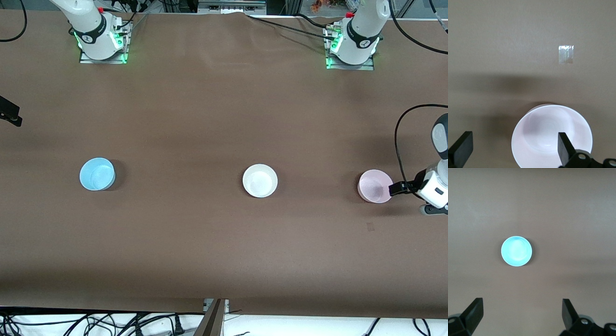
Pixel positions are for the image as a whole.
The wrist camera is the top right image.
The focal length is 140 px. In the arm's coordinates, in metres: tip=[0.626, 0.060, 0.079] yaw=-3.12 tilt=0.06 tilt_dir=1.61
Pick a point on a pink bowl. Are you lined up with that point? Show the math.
Pink bowl: at (546, 132)
Going straight down, the gripper lands at: (518, 108)
Offset right in the picture ≈ 0.047 m
Offset up in the picture ≈ -0.044 m
Picture right, in the arm's axes = (cos(yaw), sin(yaw)) = (cos(-3.12), sin(-3.12)) = (-1.000, -0.022)
Picture up, in the arm's axes = (-sin(yaw), cos(yaw)) = (0.022, -1.000)
Move = offset right × picture right + offset up × picture up = 0.047 × (-1.000, -0.022) + (-0.044) × (0.022, -1.000) = (-0.048, 0.043) m
Target = tip + move = (0.626, 0.060) + (-0.048, 0.043) = (0.578, 0.103) m
Distance to move = √((-0.048)² + 0.043²) = 0.064 m
Lined up (within 0.02 m)? 0.064 ≥ 0.02, so no
